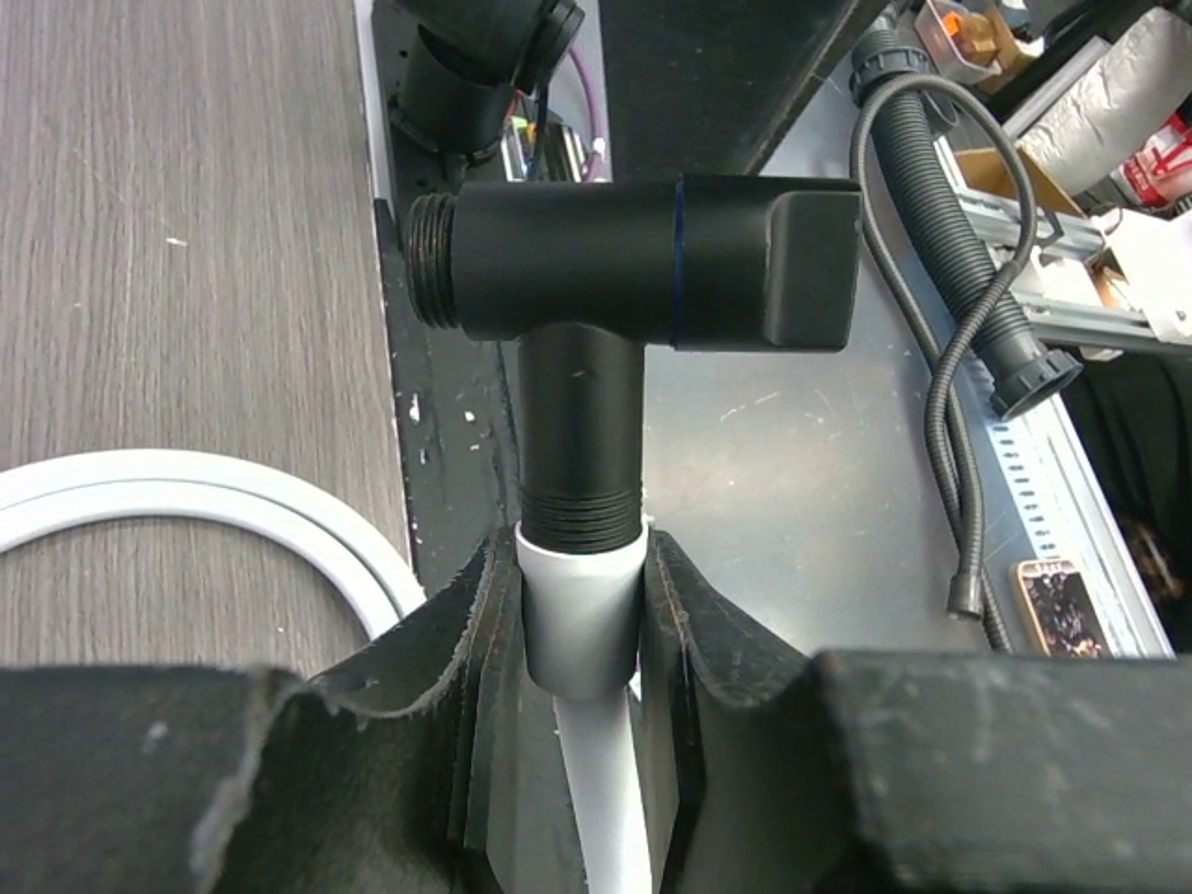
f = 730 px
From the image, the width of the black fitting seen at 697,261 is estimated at 2.2 cm.
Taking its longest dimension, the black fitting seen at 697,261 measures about 6.3 cm.
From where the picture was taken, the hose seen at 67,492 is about 27.7 cm away.
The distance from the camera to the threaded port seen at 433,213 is 10.3 cm.
